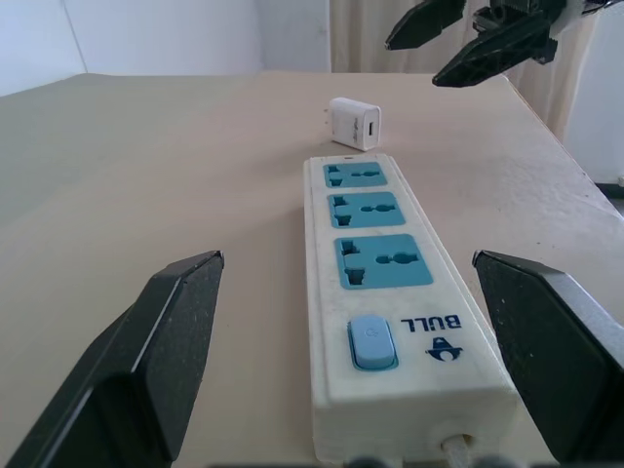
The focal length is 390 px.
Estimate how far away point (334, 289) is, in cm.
13.9
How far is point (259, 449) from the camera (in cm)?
12.6
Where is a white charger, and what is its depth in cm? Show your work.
Pixel: (356, 121)
Opposite edges: (331, 122), (379, 125)
Size in pixels = √((379 − 331)² + (125 − 122)²) = 48 px
Physical size ≈ 4.4 cm
Distance = focal length × physical size / size in pixels = 390 × 4.4 / 48 = 35.8 cm
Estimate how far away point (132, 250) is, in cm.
22.7
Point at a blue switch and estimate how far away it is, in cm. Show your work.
Pixel: (373, 353)
Opposite edges: (351, 346), (391, 338)
Size in pixels = √((391 − 351)² + (346 − 338)²) = 41 px
Physical size ≈ 1.2 cm
Distance = focal length × physical size / size in pixels = 390 × 1.2 / 41 = 11.4 cm
